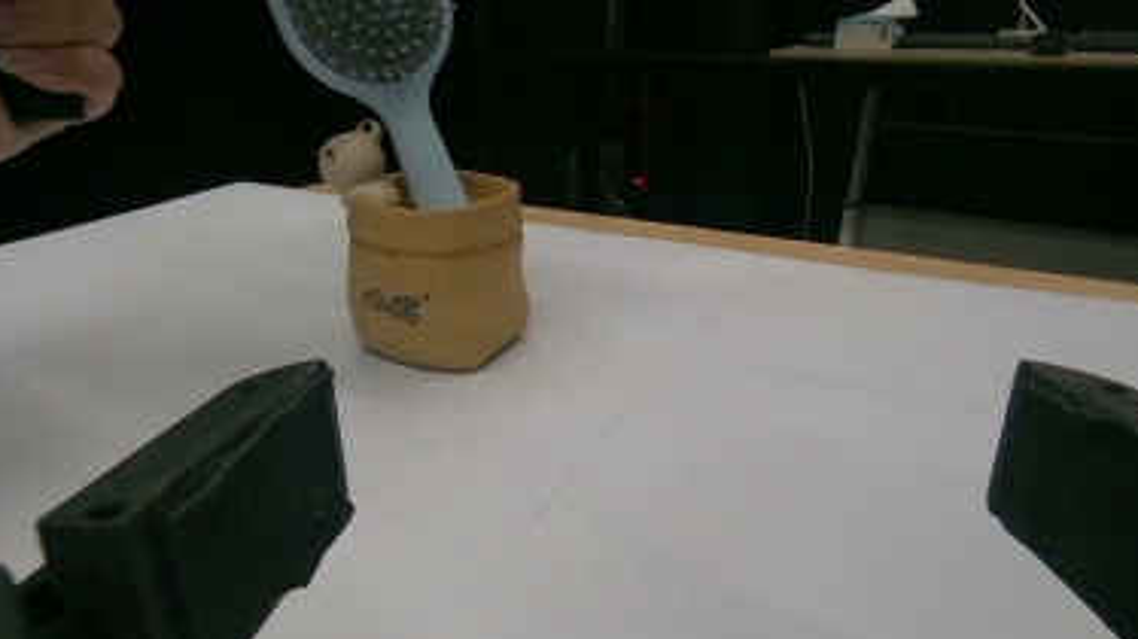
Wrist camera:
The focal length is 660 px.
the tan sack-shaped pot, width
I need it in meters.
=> Measured across, the tan sack-shaped pot comes to 0.080 metres.
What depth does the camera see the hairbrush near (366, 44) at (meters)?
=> From where the picture was taken, the hairbrush near (366, 44) is about 0.266 metres away.
